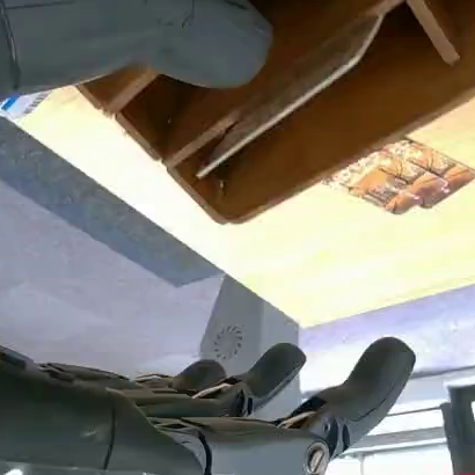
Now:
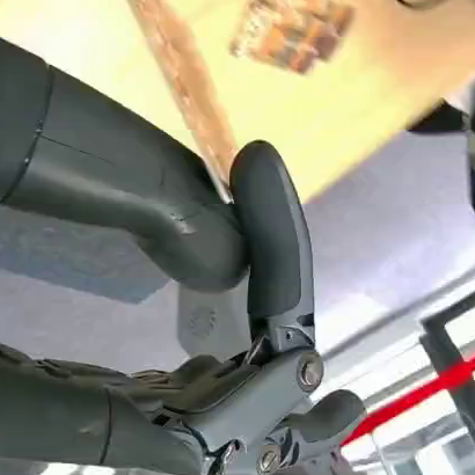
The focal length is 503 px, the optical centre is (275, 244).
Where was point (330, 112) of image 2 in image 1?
[414, 250]
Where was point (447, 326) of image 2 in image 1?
[474, 402]
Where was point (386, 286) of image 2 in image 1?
[425, 344]
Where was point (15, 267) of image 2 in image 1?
[76, 221]
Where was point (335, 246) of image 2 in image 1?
hidden
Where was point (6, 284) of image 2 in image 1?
[63, 233]
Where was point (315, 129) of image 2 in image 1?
[392, 260]
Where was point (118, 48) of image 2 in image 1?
hidden
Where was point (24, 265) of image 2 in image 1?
[85, 222]
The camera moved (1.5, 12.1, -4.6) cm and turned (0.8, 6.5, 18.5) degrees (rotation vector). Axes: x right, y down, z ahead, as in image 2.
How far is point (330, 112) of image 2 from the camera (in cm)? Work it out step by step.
Match in image 1: (414, 250)
Lens distortion: small
Corrected for the turn = (414, 250) rotated by (-0.8, -6.5, -18.5) degrees = (351, 222)
Disparity in y = 222 − 112 = 110 px
Pixels from centre = 222 − 244 = -22 px
Depth = (focal length × move down − pixels from centre × move ahead) / disparity = (503 × 12.1 − (-22) × (-4.6)) / 110 = (6086.3 − 101.2) / 110 = 5985.1 / 110 = 54.4 cm
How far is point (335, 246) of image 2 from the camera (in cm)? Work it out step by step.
Match in image 1: hidden, so can't triangulate
Estimated depth ≈ 240.8 cm
